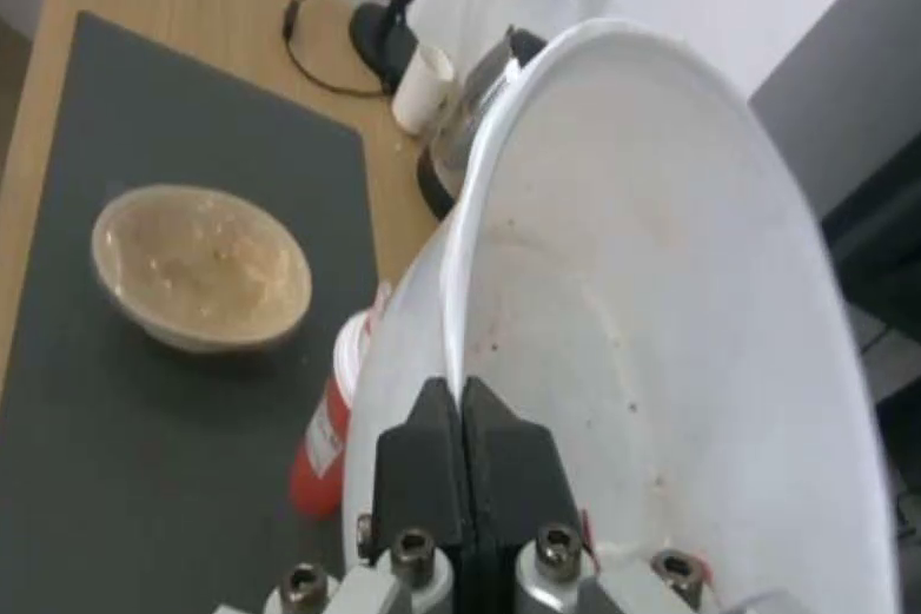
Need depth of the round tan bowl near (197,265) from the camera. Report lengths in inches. 24.5 in
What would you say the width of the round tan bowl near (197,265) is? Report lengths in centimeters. 21.1 cm
